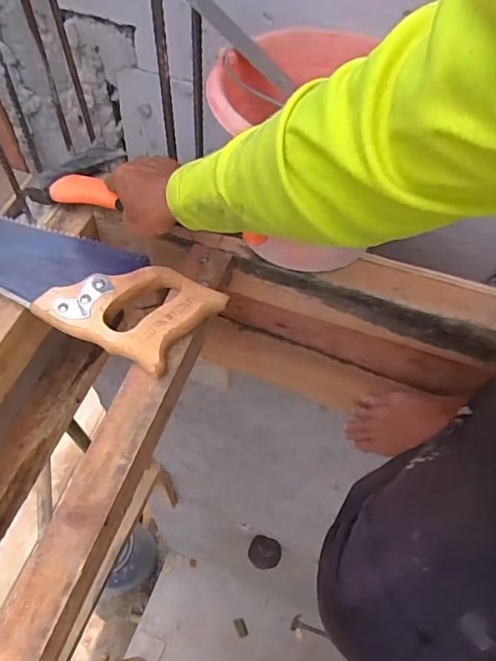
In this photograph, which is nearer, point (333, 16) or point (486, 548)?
point (486, 548)

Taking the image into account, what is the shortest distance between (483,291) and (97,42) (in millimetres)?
596

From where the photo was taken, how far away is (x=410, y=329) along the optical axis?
23.54 inches

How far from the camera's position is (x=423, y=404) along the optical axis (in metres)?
0.690

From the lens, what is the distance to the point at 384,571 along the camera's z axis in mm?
332

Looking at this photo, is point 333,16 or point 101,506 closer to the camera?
point 101,506

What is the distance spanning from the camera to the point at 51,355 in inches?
28.63

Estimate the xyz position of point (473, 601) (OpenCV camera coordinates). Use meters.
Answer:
(0.149, 0.181, 0.312)

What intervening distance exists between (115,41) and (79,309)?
40.3 cm

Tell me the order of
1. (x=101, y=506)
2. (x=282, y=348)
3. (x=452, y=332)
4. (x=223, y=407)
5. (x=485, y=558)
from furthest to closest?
1. (x=223, y=407)
2. (x=282, y=348)
3. (x=452, y=332)
4. (x=101, y=506)
5. (x=485, y=558)

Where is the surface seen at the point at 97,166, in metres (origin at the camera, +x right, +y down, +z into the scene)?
(-0.202, -0.210, 0.671)

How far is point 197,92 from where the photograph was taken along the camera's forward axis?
0.648 meters

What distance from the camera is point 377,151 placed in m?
0.265

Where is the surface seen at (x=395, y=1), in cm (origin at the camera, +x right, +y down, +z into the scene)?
(14.6, -32.8, 58.0)

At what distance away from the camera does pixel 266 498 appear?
1.555 m

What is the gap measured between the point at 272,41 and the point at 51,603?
0.613 meters

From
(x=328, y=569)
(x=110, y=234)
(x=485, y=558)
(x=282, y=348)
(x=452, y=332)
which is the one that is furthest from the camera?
(x=282, y=348)

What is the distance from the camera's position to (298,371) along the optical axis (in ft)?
2.487

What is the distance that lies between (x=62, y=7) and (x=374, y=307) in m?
0.557

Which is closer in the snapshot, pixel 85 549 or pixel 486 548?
pixel 486 548

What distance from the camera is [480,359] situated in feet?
1.974

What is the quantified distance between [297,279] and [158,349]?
19.5 centimetres

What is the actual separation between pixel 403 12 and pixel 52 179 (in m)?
0.430
